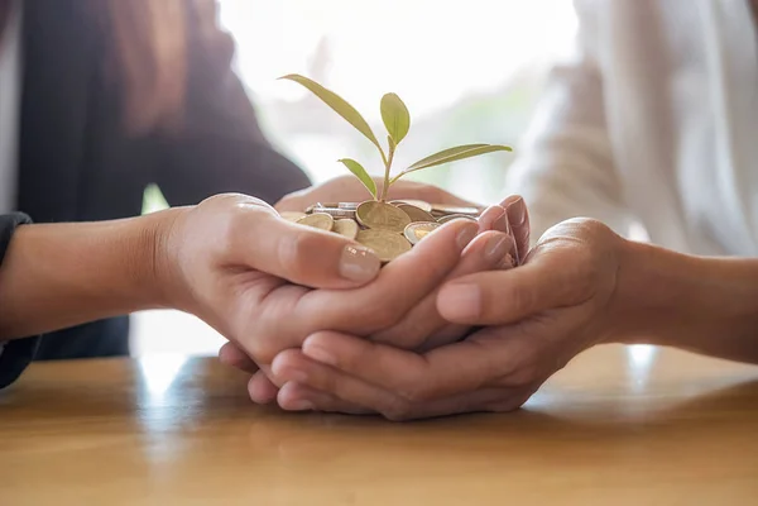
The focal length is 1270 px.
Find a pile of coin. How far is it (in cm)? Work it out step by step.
Pixel: (383, 223)
Edge pixels: (282, 215), (474, 220)
Size in pixels = √((474 - 282)² + (220 - 215)²) = 192 px
Physical size ≈ 8.6 cm
Distance = focal length × physical size / size in pixels = 1270 × 8.6 / 192 = 56.9 cm
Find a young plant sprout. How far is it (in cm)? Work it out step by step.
Pixel: (394, 137)
Edge pixels: (283, 79), (511, 149)
Size in pixels = √((511 - 283)² + (149 - 79)²) = 239 px
Physical size ≈ 11.0 cm
Distance = focal length × physical size / size in pixels = 1270 × 11.0 / 239 = 58.5 cm
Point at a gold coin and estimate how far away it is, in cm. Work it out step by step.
Pixel: (382, 216)
Edge pixels: (356, 210), (408, 223)
Size in pixels = √((408 - 356)² + (223 - 210)²) = 54 px
Physical size ≈ 2.4 cm
Distance = focal length × physical size / size in pixels = 1270 × 2.4 / 54 = 56.4 cm
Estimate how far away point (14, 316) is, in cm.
62.6
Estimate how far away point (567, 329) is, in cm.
55.0
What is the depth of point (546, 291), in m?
0.53
